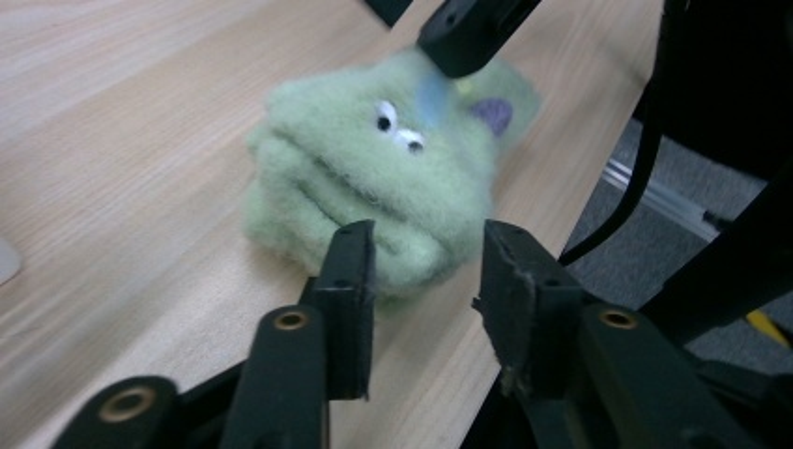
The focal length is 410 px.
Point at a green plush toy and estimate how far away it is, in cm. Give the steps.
Pixel: (380, 139)
Edge pixels: (269, 110), (490, 201)
Apparent span = √((490 - 269)² + (201 - 110)²) = 239 px
Physical span ≈ 6.8 cm
Depth = focal length · physical span / apparent span = 410 · 6.8 / 239 = 11.7 cm
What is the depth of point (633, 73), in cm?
24.0
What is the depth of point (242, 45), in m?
0.193
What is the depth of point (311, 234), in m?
0.116
